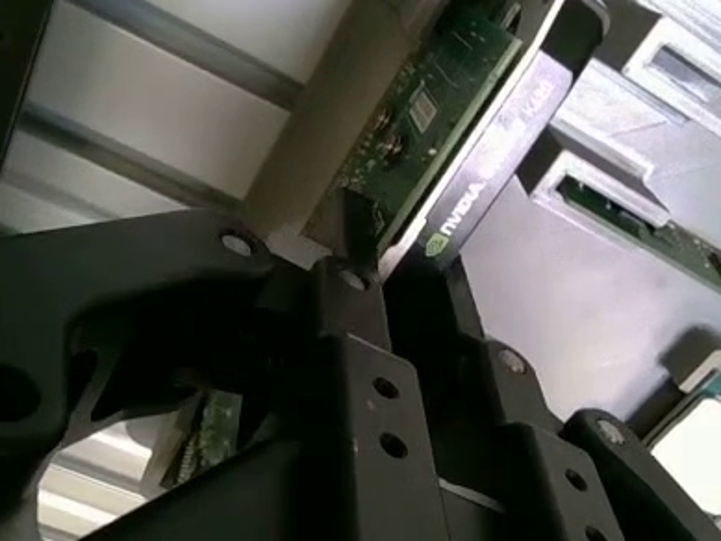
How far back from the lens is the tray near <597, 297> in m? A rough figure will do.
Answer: 0.22 m.
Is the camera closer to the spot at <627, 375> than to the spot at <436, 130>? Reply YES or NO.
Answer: NO.
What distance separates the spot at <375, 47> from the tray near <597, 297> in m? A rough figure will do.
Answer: 0.10 m.
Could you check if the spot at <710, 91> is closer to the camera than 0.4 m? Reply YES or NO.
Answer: YES.
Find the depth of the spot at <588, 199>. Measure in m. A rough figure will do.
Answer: 0.18 m.
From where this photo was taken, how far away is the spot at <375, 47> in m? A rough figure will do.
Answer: 0.19 m.
